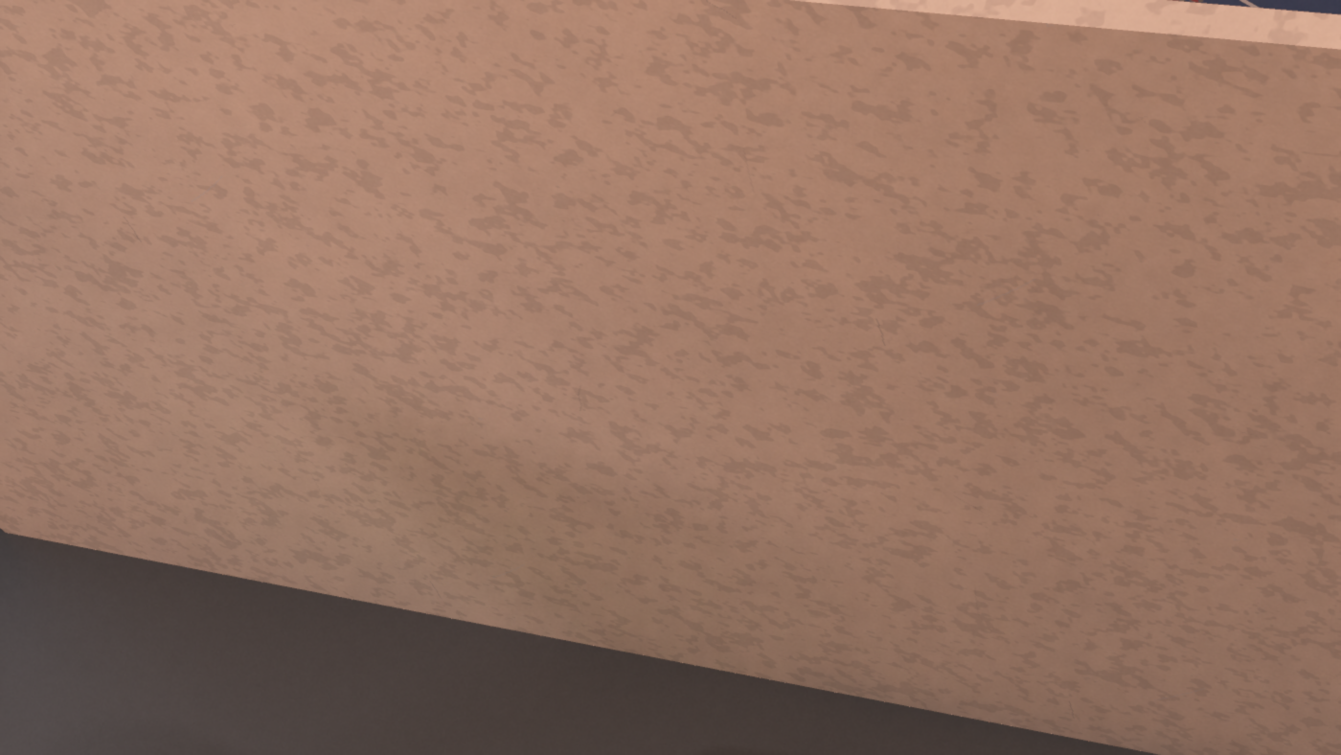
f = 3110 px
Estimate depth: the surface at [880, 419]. Around 46.0 centimeters
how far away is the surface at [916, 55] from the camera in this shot Around 36.8 centimeters
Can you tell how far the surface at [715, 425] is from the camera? Around 48.2 centimeters
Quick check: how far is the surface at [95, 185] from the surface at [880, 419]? Around 12.7 centimeters
